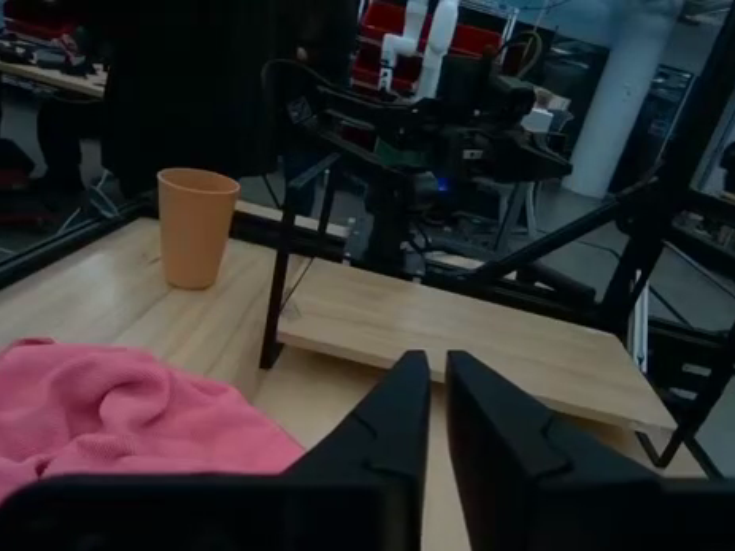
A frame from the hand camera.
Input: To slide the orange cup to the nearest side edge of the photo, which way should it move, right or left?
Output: left
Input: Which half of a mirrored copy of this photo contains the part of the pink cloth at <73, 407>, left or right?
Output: right
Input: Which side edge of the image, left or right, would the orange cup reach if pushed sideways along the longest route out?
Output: right
